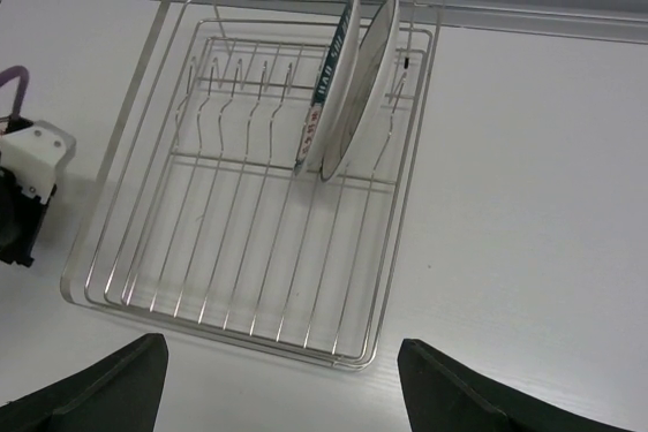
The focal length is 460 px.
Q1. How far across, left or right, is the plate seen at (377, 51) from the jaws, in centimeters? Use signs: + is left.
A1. -8.1

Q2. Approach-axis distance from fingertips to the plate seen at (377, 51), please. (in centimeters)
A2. 31.1

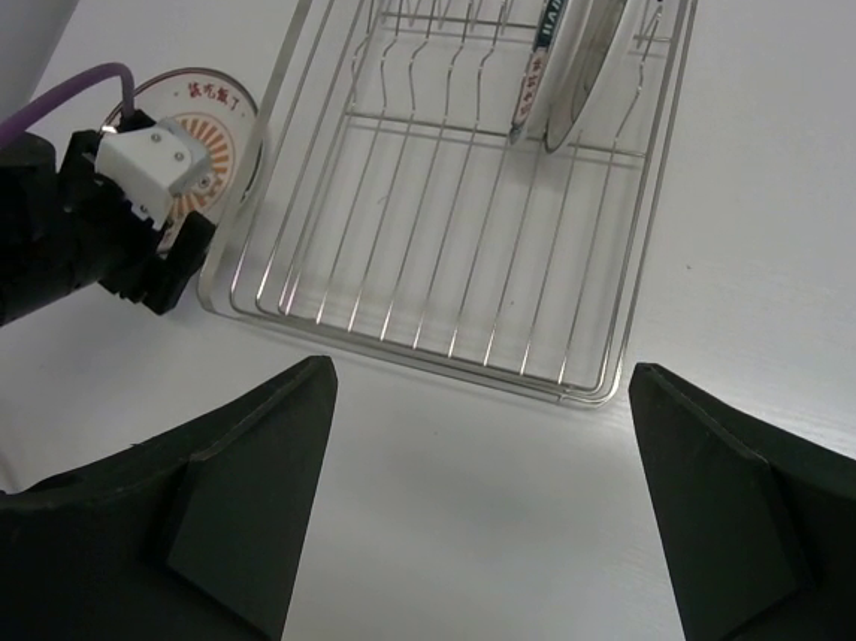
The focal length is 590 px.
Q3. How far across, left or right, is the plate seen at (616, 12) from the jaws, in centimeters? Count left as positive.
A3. -8.3

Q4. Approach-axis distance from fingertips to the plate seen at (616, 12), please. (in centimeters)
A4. 27.9

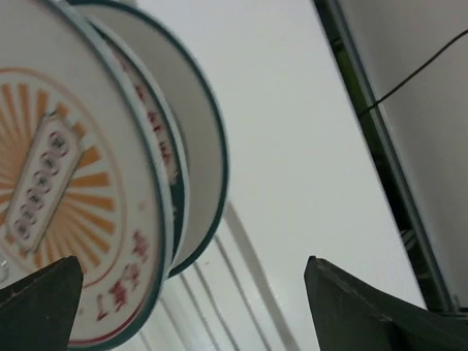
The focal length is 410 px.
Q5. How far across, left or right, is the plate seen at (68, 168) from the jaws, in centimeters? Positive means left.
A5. 5.6

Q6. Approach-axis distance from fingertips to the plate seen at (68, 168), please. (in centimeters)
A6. 5.1

